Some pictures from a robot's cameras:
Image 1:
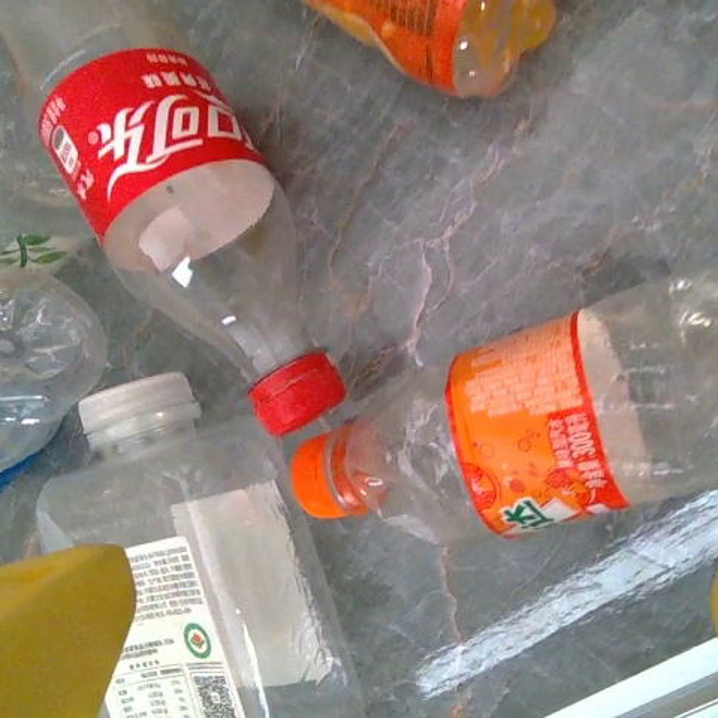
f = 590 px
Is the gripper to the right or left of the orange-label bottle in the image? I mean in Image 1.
left
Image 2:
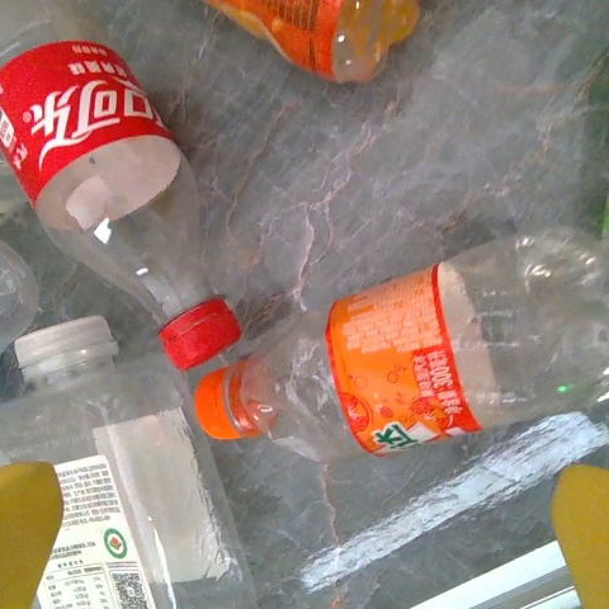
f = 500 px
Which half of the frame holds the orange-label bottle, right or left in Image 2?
right
